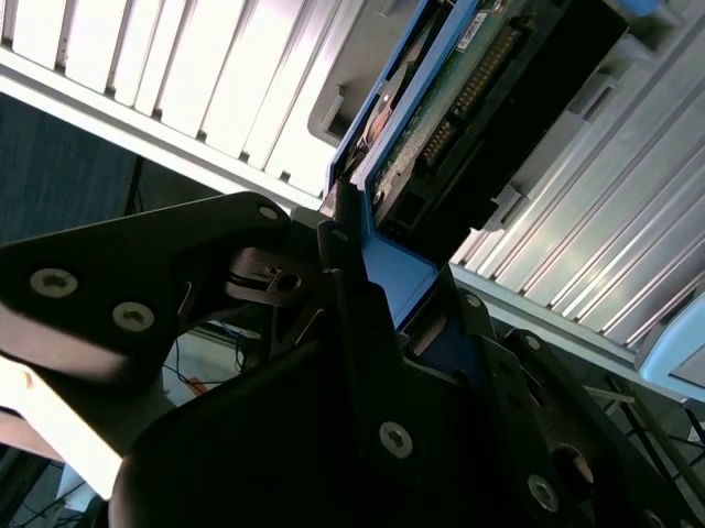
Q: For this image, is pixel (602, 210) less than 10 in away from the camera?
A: no
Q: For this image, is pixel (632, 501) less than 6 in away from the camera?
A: yes
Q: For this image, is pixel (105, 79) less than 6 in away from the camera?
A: no
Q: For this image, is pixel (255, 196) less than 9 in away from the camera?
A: yes
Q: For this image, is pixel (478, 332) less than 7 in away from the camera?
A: yes
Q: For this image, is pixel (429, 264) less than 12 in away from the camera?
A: yes
